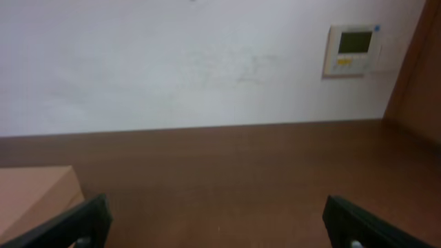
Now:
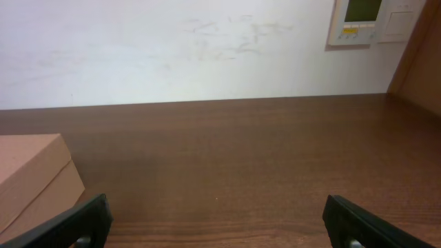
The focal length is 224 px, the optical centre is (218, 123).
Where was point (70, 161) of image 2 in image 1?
[79, 192]
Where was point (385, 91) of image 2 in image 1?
[381, 116]
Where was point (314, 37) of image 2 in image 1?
[310, 67]
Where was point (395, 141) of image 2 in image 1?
[392, 169]
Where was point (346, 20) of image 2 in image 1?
[339, 52]
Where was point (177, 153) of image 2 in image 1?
[180, 181]
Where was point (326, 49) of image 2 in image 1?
[322, 79]
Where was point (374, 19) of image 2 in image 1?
[366, 51]
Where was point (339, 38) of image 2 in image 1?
[334, 68]
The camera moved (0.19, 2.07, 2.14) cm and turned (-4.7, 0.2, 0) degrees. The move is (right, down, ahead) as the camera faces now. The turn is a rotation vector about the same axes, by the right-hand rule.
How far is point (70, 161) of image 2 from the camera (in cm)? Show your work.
Match in image 1: (79, 192)
Lens distortion: small
With the camera's turn undone = (79, 192) rotated by (4.7, -0.2, 0) degrees = (81, 172)
Shift in x = 81 − 70 = 11 px
Pixels from centre = 81 − 218 = -137 px
Depth = (focal length × move right − pixels from centre × move ahead) / shift = (224 × 0.19 − (-137) × 2.14) / 11 = (42.56 − (-293.18)) / 11 = 335.74 / 11 = 30.5 cm
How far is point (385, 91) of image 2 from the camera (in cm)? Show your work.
Match in image 1: (381, 116)
Lens distortion: small
With the camera's turn undone = (381, 116) rotated by (4.7, -0.2, 0) degrees = (381, 98)
Shift in y = 98 − 91 = 7 px, too small to triangulate
Depth ≈ 65.7 cm
